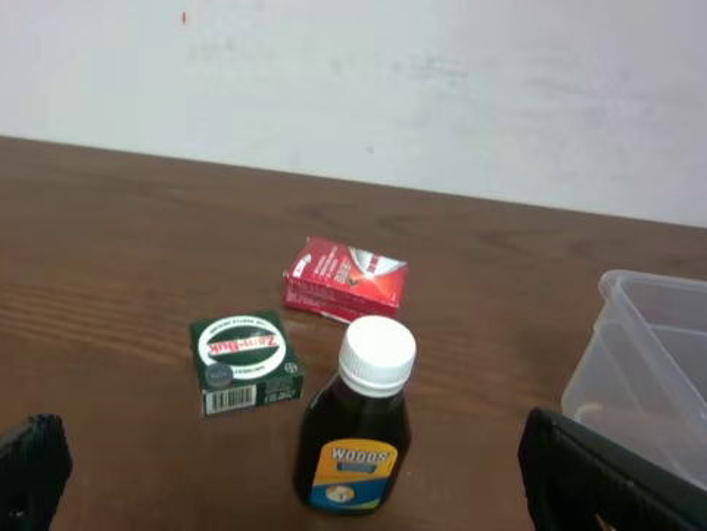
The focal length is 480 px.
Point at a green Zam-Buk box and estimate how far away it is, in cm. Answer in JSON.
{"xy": [245, 356], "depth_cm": 30.0}
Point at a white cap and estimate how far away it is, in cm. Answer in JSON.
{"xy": [379, 347], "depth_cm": 19.3}
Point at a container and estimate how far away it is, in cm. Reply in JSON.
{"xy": [660, 381], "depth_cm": 21.8}
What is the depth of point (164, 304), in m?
0.375
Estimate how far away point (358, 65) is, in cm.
51.5
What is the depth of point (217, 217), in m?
0.498
